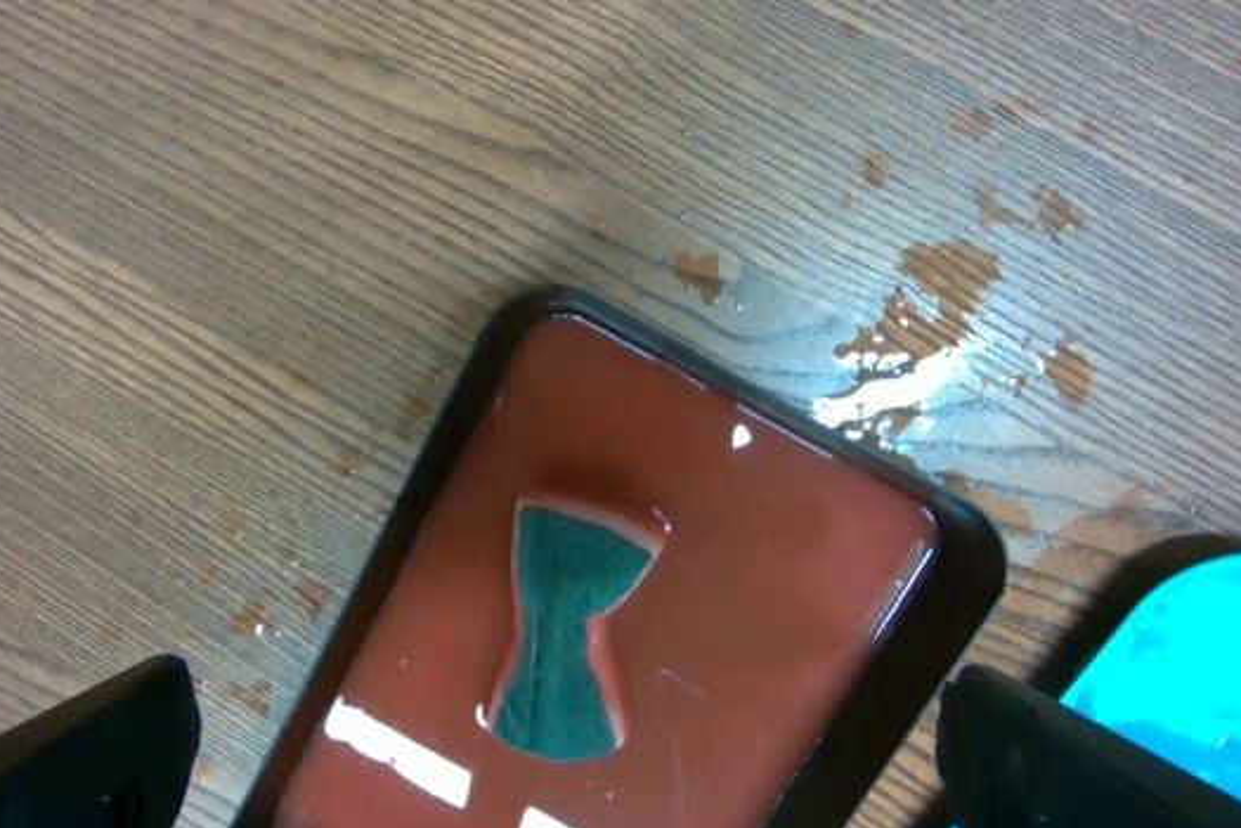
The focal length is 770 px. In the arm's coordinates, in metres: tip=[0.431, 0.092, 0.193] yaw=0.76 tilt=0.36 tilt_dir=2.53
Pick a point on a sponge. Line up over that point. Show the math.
Sponge: pixel (585, 547)
Going straight down, the gripper lands at: (607, 467)
Gap right in the picture: about -0.007 m
Gap up in the picture: about -0.025 m
Picture right, in the arm's axes = (cos(yaw), sin(yaw)) = (cos(0.76), sin(0.76)) = (0.725, 0.689)
Picture up, in the arm's axes = (-sin(yaw), cos(yaw)) = (-0.689, 0.725)
Move = gap right * picture right + gap up * picture up = -0.007 * (0.725, 0.689) + (-0.025) * (-0.689, 0.725) = (0.012, -0.023) m
Goal = tip + move = (0.431, 0.092) + (0.012, -0.023) = (0.443, 0.069) m
Length of the move = sqrt(0.012^2 + (-0.023)^2) = 0.026 m
Lined up before the move (within 0.02 m)? 0.026 >= 0.02, so no
